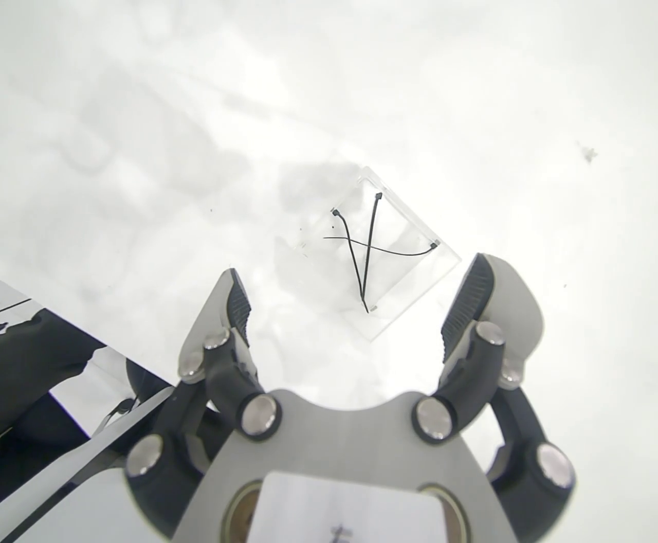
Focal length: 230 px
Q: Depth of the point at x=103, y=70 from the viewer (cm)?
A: 17.3 cm
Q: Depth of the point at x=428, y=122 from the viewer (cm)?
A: 17.3 cm
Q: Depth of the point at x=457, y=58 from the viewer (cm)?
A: 16.2 cm
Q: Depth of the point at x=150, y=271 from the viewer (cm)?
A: 21.5 cm
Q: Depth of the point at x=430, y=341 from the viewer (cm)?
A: 22.2 cm
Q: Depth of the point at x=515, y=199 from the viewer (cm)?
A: 18.5 cm
